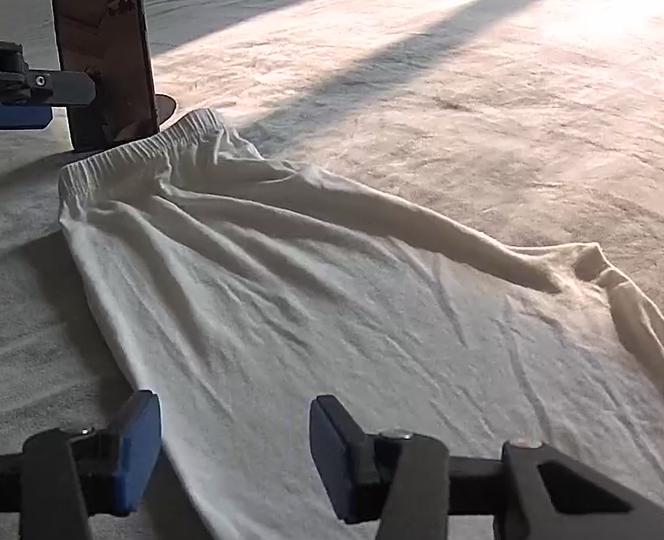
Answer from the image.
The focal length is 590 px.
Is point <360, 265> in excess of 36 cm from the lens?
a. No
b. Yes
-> a
